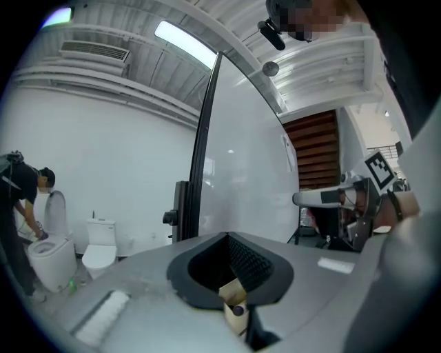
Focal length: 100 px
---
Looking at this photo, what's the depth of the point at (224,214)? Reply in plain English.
I'd say 210 mm.

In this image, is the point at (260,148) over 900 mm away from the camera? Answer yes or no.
No.

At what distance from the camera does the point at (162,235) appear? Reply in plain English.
1469 mm from the camera.

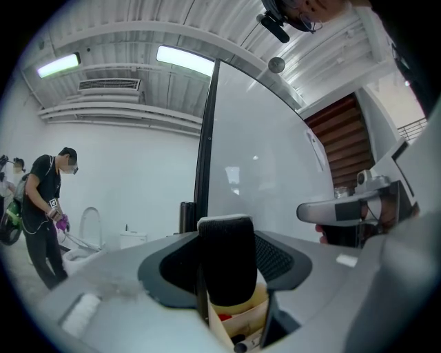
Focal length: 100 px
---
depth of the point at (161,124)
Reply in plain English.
About 1715 mm from the camera.

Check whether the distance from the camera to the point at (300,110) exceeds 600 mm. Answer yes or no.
Yes.

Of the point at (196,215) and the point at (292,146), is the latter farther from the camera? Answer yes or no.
Yes.

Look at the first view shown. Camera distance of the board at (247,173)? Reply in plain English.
I'd estimate 286 mm.

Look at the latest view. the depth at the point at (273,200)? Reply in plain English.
That's 228 mm.

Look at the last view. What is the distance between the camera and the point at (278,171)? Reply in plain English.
Depth: 262 mm.

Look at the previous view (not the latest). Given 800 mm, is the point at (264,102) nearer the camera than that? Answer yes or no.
Yes.

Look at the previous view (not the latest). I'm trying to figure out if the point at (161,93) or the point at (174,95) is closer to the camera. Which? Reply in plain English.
The point at (161,93) sits closer.

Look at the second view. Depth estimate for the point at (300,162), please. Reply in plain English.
Somewhere near 359 mm.

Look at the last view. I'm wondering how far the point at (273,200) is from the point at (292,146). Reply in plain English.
Roughly 264 mm in a straight line.

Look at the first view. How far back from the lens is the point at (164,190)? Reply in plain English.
The camera is 1603 mm from the point at (164,190).

